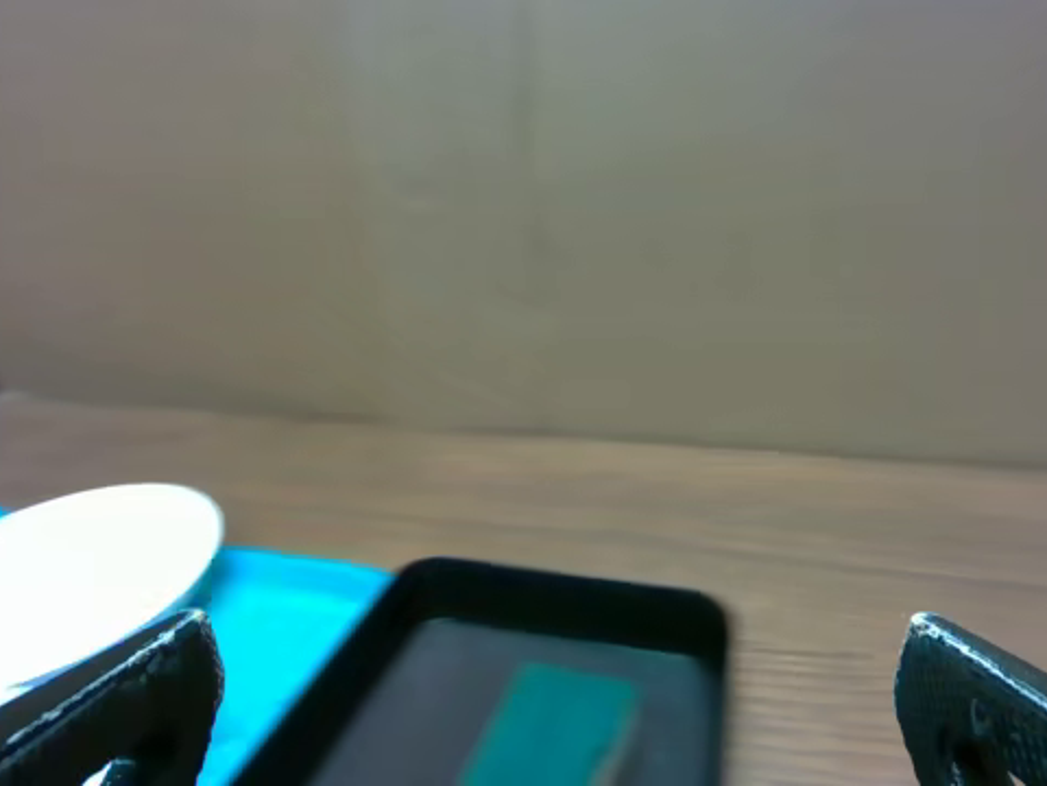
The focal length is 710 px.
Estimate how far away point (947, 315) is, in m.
0.54
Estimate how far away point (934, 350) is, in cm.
55.3
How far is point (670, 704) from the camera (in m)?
0.35
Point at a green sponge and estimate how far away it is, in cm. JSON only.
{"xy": [557, 732], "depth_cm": 30.1}
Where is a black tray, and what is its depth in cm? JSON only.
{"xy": [389, 717], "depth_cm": 34.8}
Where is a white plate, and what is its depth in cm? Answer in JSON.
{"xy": [64, 575], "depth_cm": 45.8}
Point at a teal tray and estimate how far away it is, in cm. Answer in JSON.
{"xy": [286, 601], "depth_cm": 43.6}
